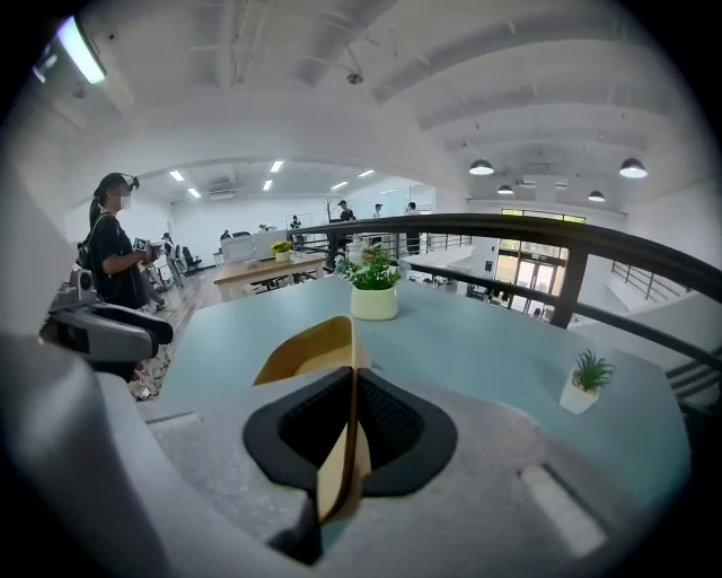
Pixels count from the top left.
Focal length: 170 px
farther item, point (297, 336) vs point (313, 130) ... point (313, 130)
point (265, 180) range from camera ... 14.6 feet
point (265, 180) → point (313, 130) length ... 10.5 feet
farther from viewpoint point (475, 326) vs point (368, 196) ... point (368, 196)
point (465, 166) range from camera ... 13.5 feet
